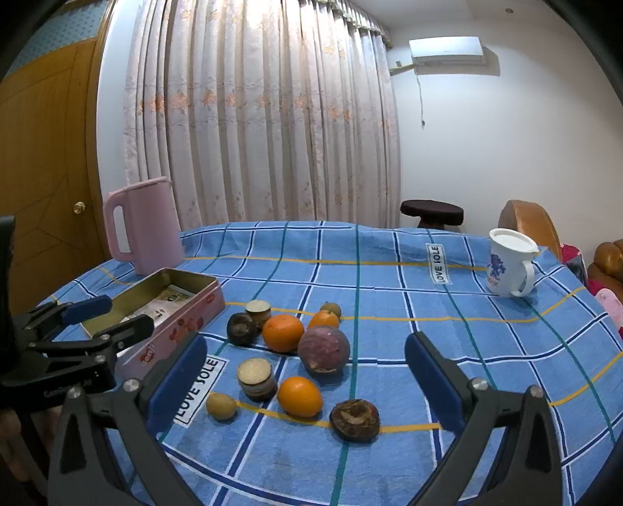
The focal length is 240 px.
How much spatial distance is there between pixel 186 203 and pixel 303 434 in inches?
45.53

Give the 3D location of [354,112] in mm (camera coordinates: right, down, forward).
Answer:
(436, -1328, 1716)

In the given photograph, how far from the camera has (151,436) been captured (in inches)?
1.64

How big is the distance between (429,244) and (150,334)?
0.454m

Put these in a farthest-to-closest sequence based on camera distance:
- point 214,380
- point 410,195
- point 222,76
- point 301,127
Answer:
1. point 410,195
2. point 301,127
3. point 222,76
4. point 214,380

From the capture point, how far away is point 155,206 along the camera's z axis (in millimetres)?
441

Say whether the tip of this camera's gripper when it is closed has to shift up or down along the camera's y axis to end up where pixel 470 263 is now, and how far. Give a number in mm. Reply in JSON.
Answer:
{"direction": "up", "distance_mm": 43}

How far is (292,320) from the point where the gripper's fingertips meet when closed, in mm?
132

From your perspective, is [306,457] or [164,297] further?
[164,297]

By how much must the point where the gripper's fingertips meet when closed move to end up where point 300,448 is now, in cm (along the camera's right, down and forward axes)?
(-0.4, 10.6, 1.8)

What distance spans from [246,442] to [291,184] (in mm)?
1516

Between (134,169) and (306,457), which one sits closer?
(306,457)

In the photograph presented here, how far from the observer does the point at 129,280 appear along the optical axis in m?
0.444

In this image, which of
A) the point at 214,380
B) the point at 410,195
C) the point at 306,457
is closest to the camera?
the point at 306,457

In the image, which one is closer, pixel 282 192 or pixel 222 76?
pixel 222 76

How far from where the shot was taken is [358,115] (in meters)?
1.756

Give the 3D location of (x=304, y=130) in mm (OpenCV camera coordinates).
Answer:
(0, -873, 1350)

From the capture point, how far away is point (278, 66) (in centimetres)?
110.0

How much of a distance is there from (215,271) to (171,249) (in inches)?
5.67

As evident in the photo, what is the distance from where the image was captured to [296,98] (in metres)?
1.236

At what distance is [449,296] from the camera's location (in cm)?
32.6

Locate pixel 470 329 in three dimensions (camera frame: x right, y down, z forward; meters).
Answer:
(0.216, 0.082, 0.247)

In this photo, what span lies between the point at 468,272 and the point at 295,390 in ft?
1.272

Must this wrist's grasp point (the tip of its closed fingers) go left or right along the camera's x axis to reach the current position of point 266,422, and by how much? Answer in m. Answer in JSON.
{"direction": "left", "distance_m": 0.034}

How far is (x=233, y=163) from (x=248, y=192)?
214mm

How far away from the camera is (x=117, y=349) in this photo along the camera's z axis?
107mm

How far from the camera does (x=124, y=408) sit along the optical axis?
0.048 meters
